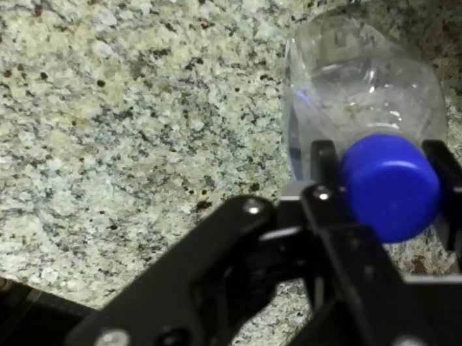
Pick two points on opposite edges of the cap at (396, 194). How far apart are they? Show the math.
Physical size ≈ 3.4 cm
Edges: (356, 141), (423, 230)
Apparent size = √((423 − 356)² + (230 − 141)²) = 111 px
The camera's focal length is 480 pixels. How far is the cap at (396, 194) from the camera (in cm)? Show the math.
Distance from the camera = focal length × physical size / apparent size = 480 × 3.4 / 111 = 14.7 cm
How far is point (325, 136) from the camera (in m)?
0.173
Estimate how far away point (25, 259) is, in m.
0.354
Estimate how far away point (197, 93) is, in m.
0.328
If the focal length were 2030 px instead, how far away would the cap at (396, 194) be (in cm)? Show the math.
Distance from the camera = focal length × physical size / apparent size = 2030 × 3.4 / 111 = 62.2 cm
